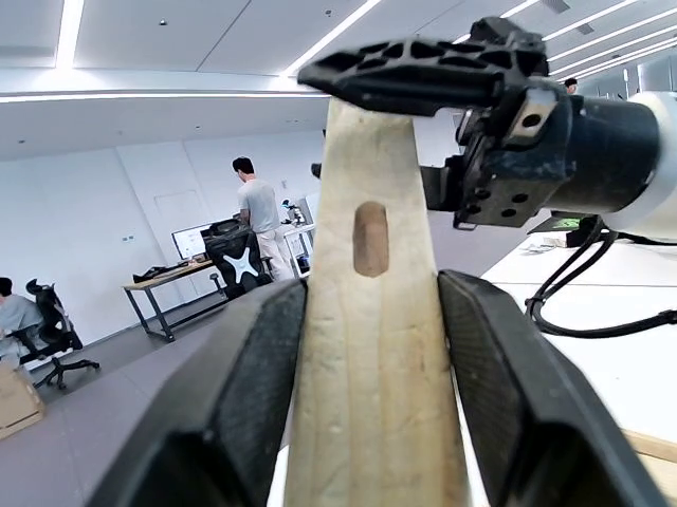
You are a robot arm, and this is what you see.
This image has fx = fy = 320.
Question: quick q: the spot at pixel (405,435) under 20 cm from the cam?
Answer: Yes

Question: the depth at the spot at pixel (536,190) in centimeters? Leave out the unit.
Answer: 14.6

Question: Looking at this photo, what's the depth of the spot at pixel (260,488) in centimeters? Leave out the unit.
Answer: 6.2

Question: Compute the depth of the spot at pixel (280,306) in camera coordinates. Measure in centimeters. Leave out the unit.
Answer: 7.7

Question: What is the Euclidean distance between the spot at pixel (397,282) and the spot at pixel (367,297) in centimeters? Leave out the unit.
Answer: 1.0

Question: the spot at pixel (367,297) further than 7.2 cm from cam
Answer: Yes

